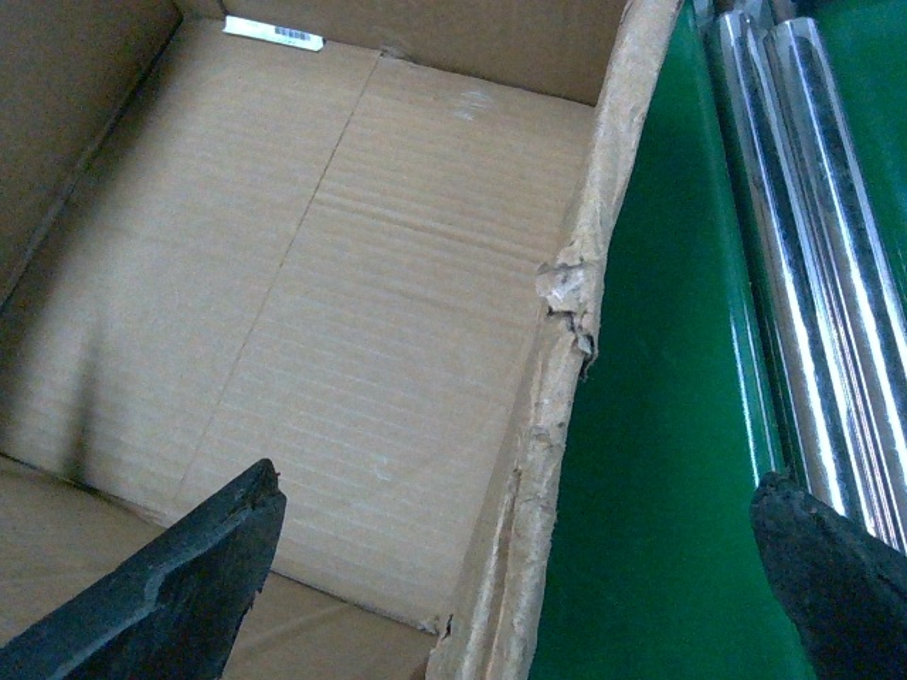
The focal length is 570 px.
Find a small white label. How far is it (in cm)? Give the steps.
Position in the image: (272, 36)
Endpoints: (224, 23), (323, 44)
Apparent size = √((323 − 224)² + (44 − 23)²) = 101 px
Actual size ≈ 6.8 cm
Depth = focal length × actual size ÷ apparent size = 570 × 6.8 ÷ 101 = 38.4 cm
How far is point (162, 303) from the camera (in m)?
0.31
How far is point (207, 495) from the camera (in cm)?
27.2
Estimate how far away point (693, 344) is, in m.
0.31
